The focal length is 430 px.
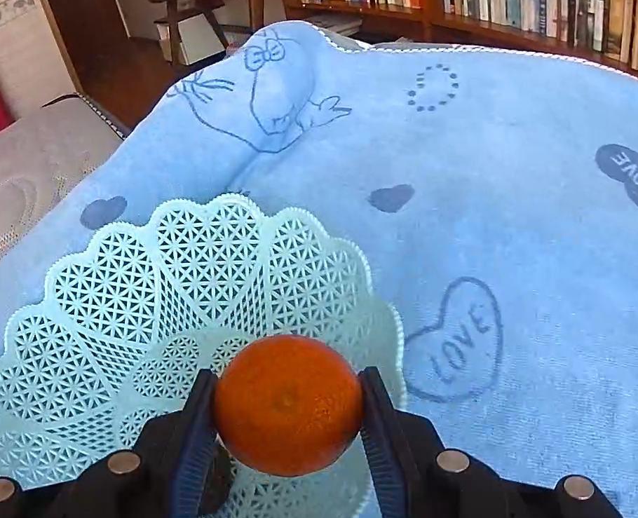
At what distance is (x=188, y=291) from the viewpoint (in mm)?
255

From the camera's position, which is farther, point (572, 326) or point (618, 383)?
point (572, 326)

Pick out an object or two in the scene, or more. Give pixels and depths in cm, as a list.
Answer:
- blue cloth (536, 228): 26.7 cm
- pale green lattice basket (124, 312): 24.6 cm

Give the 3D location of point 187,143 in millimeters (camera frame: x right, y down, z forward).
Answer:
(-100, -90, 314)

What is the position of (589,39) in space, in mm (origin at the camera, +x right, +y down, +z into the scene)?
(752, -599, 898)

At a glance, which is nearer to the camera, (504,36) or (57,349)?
(57,349)

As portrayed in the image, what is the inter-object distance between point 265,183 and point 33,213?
1.112 m

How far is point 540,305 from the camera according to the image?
0.750 feet

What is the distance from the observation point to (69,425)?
7.91 inches

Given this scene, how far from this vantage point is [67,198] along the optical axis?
0.300m

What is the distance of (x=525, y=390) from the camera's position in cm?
19.9

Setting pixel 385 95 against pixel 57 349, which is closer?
pixel 57 349

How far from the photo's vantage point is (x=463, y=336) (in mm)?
225

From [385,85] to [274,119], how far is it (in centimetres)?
14.0

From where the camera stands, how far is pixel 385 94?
407 millimetres

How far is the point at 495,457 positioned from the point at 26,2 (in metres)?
3.788

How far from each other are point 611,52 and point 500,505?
1.256 m

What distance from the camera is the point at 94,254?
0.781 feet
